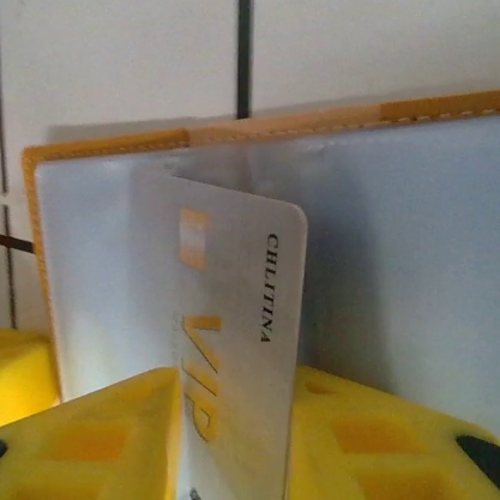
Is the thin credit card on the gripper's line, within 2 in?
Yes.
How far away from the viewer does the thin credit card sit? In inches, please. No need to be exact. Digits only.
3
